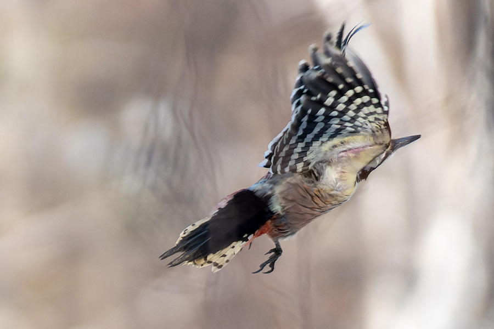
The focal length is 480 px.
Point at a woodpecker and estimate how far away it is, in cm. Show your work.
Pixel: (303, 160)
Edges: (213, 270), (371, 74)
Span in the image = √((371 − 213)² + (270 − 74)²) = 252 px
Physical span ≈ 20.8 cm
Depth = focal length × physical span / span in the image = 480 × 20.8 / 252 = 39.6 cm
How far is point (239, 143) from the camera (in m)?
0.408
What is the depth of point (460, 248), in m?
0.519
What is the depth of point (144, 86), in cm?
38.7
